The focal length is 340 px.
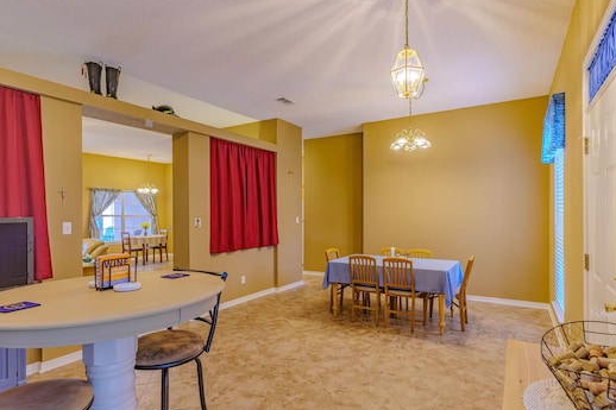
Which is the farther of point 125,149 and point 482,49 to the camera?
point 125,149

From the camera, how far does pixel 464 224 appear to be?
5231mm

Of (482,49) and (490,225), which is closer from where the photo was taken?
(482,49)

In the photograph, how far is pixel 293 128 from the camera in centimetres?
629

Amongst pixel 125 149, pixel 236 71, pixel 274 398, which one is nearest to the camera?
pixel 274 398

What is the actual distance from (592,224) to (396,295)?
7.09 ft

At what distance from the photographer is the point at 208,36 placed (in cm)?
317

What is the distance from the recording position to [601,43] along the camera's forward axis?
1.86 meters

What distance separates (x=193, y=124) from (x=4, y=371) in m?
3.08

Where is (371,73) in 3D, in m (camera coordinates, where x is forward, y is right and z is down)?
(3.90, 0.73, -1.49)

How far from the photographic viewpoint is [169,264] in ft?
29.8

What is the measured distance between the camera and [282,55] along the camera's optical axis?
3520mm

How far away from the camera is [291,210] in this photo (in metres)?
6.32

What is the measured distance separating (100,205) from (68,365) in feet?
23.7

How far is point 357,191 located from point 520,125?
2.95 meters

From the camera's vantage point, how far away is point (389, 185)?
5925mm

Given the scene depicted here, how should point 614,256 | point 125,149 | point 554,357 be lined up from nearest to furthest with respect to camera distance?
point 554,357, point 614,256, point 125,149

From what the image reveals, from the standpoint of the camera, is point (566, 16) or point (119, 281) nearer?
point (119, 281)

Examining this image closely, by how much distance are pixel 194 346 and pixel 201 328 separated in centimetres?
262

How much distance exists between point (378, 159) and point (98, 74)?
4191 millimetres

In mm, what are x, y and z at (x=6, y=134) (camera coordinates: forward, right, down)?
(2936, -2449, -570)

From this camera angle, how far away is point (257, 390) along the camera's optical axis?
265cm

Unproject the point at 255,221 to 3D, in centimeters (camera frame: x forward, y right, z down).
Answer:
(554, -84, 27)
